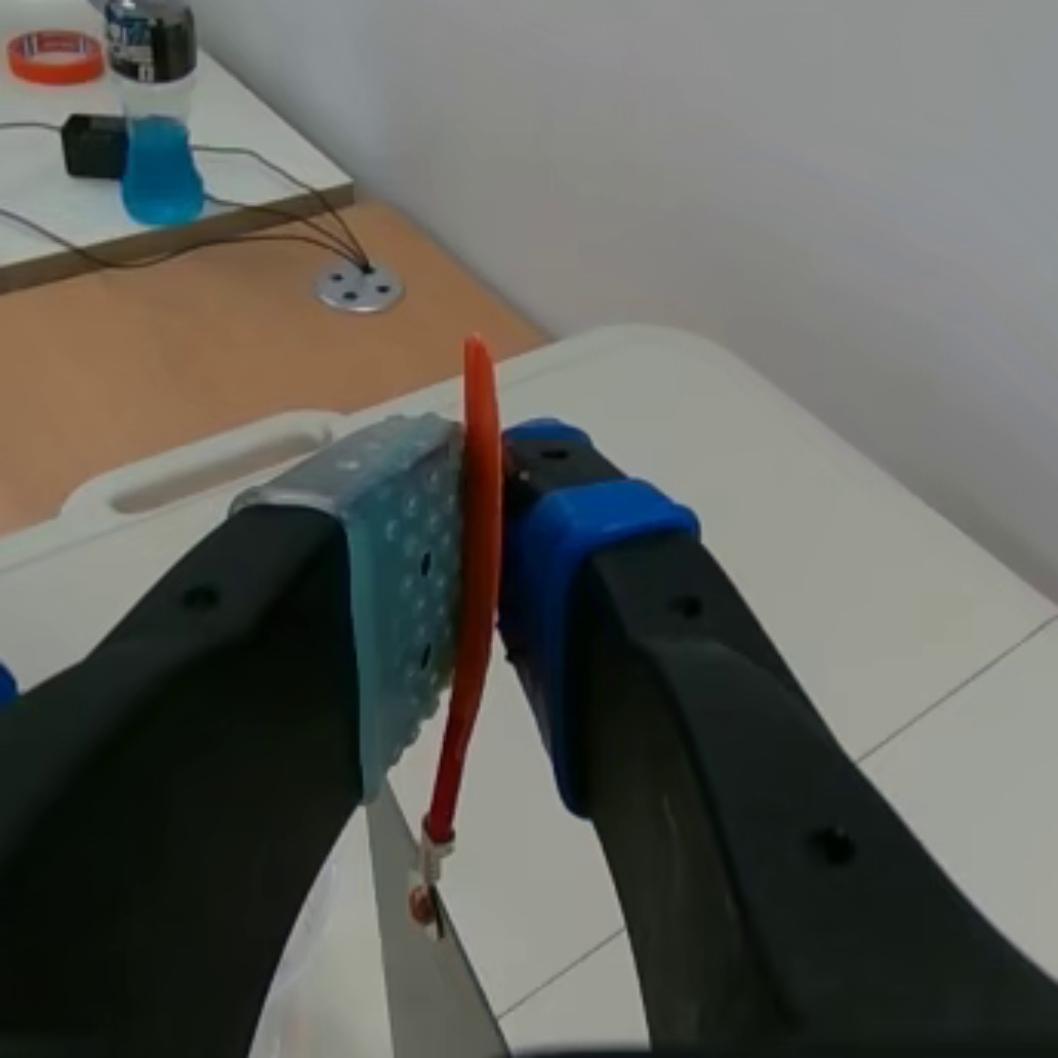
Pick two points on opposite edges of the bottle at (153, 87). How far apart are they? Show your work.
Real size ≈ 5.9 cm
Endpoints: (117, 89), (191, 86)
Size in pixels = √((191 - 117)² + (89 - 86)²) = 74 px
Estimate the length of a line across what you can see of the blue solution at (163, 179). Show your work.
Real size ≈ 9.0 cm
Endpoints: (163, 118), (163, 222)
Size in pixels = 222 - 118 = 104 px
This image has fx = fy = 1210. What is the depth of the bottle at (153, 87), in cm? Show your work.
Distance = focal length · real size / size in pixels = 1210 · 5.9 / 74 = 96.5 cm
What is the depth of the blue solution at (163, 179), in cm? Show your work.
Distance = focal length · real size / size in pixels = 1210 · 9.0 / 104 = 104.7 cm
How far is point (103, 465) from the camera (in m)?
0.836
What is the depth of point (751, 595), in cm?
52.7
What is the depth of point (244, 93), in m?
1.261
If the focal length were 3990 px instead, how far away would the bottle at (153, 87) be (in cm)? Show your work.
Distance = focal length · real size / size in pixels = 3990 · 5.9 / 74 = 318.1 cm
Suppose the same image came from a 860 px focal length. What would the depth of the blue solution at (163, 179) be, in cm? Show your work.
Distance = focal length · real size / size in pixels = 860 · 9.0 / 104 = 74.4 cm
